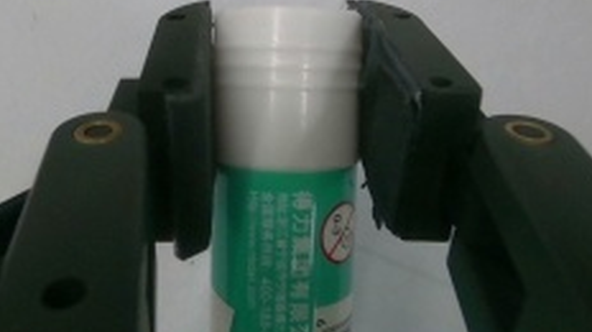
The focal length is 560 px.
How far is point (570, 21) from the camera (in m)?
0.153
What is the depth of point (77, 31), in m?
0.166
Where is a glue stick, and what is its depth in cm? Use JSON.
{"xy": [287, 49], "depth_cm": 9.6}
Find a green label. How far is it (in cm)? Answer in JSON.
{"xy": [284, 210], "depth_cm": 9.6}
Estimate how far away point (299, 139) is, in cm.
9.6
